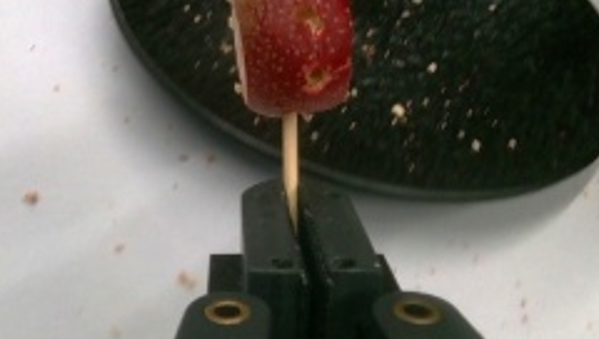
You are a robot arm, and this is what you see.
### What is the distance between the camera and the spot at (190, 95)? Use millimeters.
167 millimeters

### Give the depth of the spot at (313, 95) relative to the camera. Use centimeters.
8.6 centimeters

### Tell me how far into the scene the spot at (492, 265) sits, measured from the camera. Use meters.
0.183 meters

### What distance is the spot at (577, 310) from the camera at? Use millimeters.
180 millimeters

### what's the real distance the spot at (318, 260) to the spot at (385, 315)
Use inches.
0.5 inches

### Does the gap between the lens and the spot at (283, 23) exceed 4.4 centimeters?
yes

